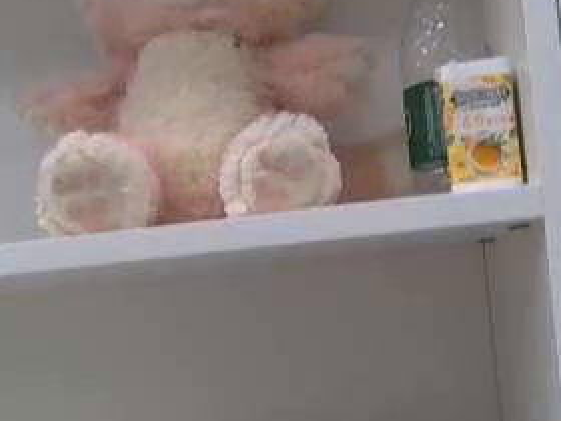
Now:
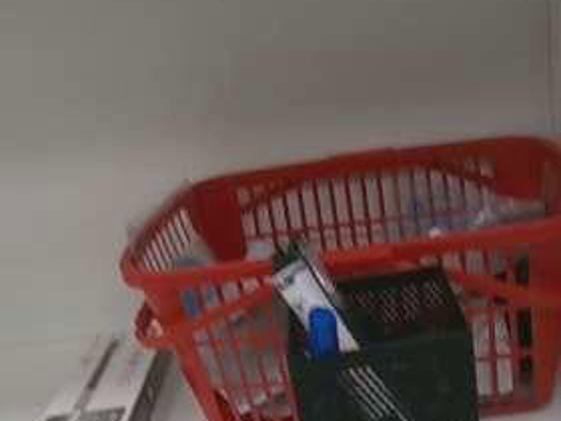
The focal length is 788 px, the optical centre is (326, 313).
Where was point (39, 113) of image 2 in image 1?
out of view
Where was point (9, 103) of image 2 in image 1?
out of view
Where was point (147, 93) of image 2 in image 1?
out of view
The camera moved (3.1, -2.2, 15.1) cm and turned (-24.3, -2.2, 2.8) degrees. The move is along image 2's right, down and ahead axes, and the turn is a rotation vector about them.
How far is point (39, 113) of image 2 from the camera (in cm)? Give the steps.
Match in image 1: out of view, so can't triangulate
Depth by eye ~ 54.3 cm
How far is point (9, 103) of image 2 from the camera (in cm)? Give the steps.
Match in image 1: out of view, so can't triangulate
Depth by eye ~ 54.1 cm
